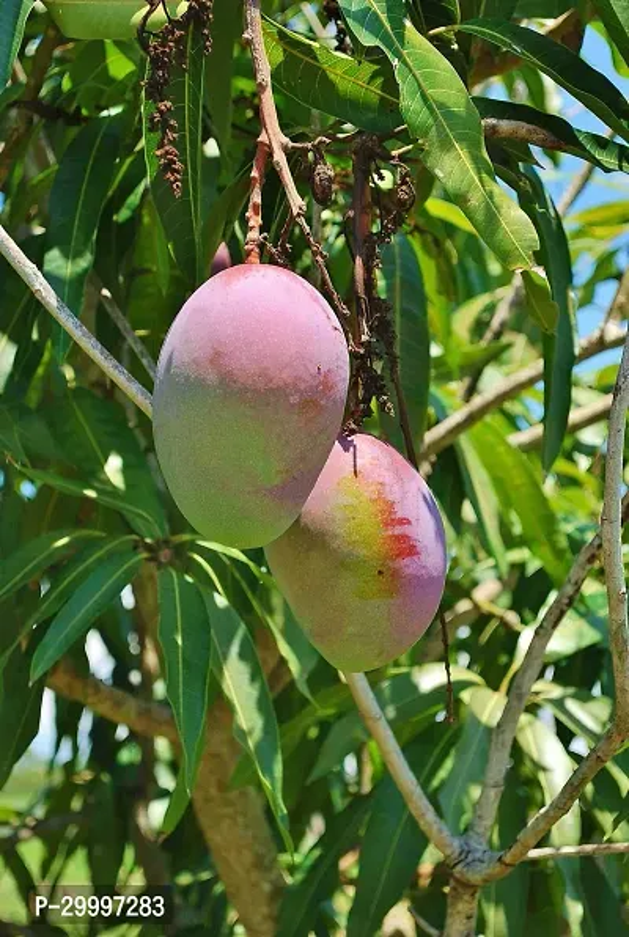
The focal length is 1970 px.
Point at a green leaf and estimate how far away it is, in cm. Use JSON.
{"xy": [565, 321], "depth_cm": 111.9}
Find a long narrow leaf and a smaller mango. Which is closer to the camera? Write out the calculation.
Long narrow leaf: pixel (247, 700), depth ≈ 111.6 cm
Smaller mango: pixel (364, 555), depth ≈ 81.4 cm
Comparison: 81.4 < 111.6
Closer: smaller mango
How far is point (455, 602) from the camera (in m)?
1.54
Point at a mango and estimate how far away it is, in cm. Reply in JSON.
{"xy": [247, 403], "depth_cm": 75.8}
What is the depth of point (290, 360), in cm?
76.2
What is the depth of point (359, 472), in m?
0.82
